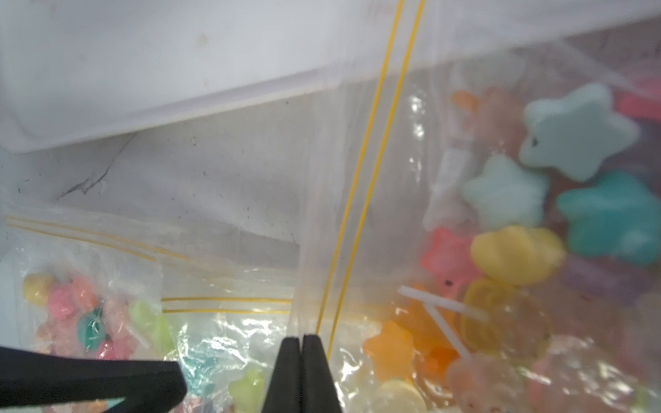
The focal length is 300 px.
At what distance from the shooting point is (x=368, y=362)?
12.0cm

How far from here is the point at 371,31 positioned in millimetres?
107

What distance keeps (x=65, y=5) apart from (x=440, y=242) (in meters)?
0.229

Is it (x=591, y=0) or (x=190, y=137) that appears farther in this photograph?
(x=190, y=137)

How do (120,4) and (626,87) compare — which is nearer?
(626,87)

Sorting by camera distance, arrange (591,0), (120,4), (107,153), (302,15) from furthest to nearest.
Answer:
(107,153)
(120,4)
(302,15)
(591,0)

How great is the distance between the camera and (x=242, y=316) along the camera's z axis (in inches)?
5.86

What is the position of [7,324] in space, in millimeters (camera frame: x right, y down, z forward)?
(-265, 91, 219)

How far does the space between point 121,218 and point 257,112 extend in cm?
10.6

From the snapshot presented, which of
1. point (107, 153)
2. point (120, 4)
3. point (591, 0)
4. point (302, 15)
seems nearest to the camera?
point (591, 0)

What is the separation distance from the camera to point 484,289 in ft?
0.332

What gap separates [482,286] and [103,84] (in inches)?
7.88

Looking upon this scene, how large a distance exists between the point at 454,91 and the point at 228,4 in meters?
0.099

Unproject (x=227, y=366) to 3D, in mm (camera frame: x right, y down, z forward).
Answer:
(-54, 77, 152)

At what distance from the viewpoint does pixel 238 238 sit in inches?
5.63

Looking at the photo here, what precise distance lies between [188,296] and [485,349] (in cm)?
13.6

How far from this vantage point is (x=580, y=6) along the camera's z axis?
0.092 metres

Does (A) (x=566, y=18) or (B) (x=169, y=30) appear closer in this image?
(A) (x=566, y=18)

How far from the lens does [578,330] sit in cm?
9.4

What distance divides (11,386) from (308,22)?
15.7cm

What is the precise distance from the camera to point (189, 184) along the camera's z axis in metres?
0.146

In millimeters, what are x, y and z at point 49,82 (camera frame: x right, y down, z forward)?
(-175, -72, 160)

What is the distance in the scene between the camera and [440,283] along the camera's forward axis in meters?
0.109
